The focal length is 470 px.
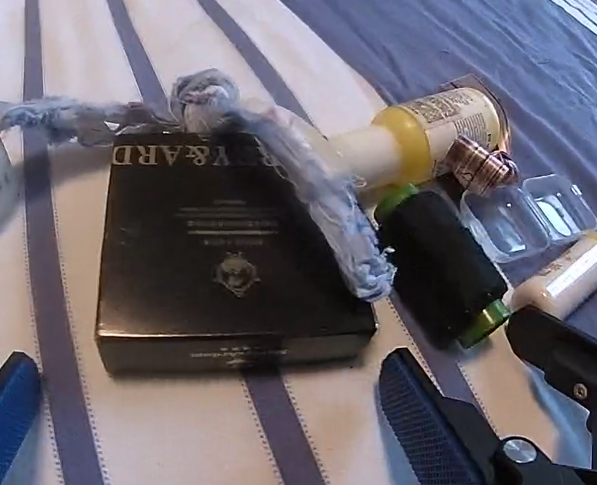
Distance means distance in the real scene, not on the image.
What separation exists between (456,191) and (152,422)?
5.43 inches

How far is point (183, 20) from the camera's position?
23.0 cm

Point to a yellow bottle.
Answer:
[431,128]

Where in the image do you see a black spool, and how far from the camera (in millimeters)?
(439, 264), 134 millimeters

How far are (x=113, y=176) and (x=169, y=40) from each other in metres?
0.121

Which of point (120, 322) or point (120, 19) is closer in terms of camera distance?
point (120, 322)

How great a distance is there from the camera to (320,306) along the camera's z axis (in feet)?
0.380

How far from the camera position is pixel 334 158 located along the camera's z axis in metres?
0.121

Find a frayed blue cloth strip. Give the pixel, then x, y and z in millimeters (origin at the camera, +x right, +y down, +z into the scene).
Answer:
(326, 195), at (7, -11, 114)

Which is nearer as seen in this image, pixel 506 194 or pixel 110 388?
pixel 110 388

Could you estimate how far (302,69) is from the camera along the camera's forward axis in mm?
215

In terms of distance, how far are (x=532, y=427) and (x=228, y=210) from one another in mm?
114

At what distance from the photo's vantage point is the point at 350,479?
0.109 m

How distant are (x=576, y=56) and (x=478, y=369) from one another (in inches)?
14.73

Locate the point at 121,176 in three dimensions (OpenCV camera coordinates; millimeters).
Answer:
(-51, -19, 128)

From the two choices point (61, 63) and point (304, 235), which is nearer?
point (304, 235)

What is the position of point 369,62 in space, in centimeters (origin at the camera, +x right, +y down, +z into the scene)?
(4.0, -9.4, 23.3)

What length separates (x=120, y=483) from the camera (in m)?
0.096

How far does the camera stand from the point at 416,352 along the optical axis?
0.444 feet

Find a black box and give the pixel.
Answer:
(227, 258)

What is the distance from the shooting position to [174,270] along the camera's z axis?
113 mm
